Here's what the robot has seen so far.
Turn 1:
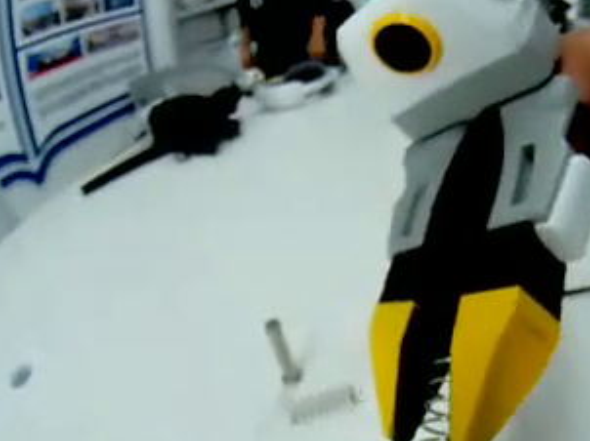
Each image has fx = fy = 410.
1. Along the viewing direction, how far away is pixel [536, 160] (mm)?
114 millimeters.
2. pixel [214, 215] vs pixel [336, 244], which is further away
Pixel [214, 215].
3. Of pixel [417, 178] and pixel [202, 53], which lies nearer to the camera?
Pixel [417, 178].
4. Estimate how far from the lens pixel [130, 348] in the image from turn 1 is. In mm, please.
387 millimeters.
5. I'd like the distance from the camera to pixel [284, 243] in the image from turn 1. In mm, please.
494 millimeters.
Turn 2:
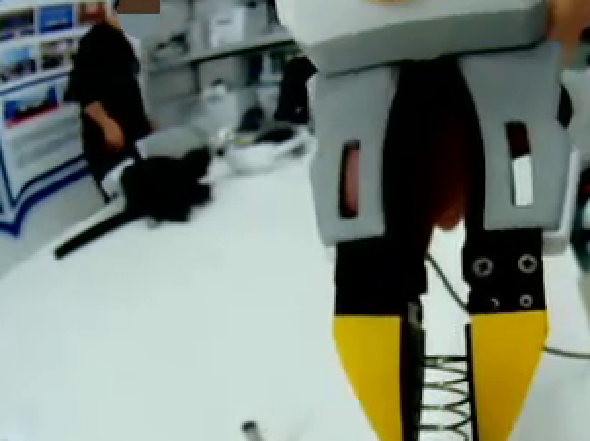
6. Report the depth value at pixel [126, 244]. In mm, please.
815 millimeters.
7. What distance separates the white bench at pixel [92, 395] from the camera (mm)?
400 millimeters.
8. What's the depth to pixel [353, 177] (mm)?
127 millimeters.
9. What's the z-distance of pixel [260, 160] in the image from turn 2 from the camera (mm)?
1127 millimeters.
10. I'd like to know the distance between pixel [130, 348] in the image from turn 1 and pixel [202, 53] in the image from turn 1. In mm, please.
2951 millimeters.
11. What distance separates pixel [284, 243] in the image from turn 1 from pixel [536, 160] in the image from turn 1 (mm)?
393 millimeters.
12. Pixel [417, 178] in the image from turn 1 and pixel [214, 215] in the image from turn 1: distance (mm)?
472 millimeters.
